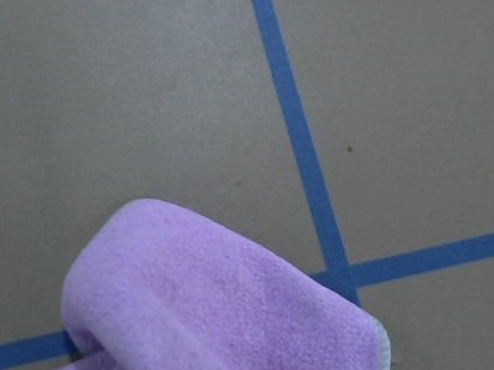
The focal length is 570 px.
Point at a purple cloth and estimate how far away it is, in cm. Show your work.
Location: (205, 319)
Edges: (78, 347), (387, 347)
Size in pixels = 387 - 78 = 309 px
Physical size ≈ 12.2 cm
Depth = focal length × physical size / size in pixels = 570 × 12.2 / 309 = 22.5 cm
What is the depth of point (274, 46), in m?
0.278
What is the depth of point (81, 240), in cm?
25.2
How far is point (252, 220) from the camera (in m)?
0.255
